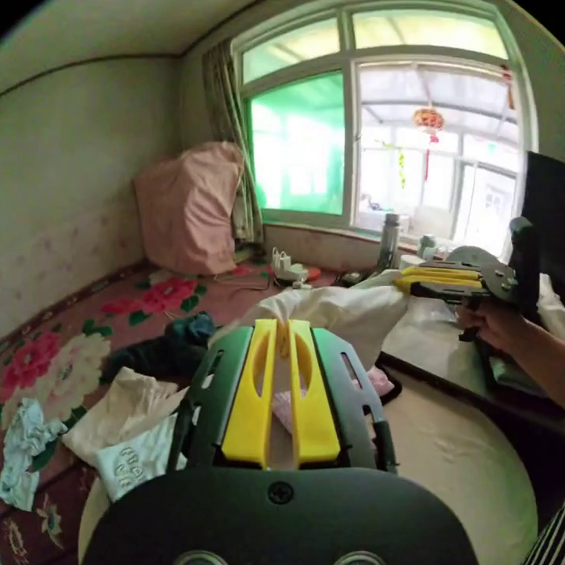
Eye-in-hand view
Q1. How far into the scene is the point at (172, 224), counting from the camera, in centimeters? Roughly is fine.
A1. Approximately 133 cm

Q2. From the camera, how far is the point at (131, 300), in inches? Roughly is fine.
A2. Approximately 44 in

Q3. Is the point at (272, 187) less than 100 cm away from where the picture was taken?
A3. No

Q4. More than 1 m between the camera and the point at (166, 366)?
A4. No

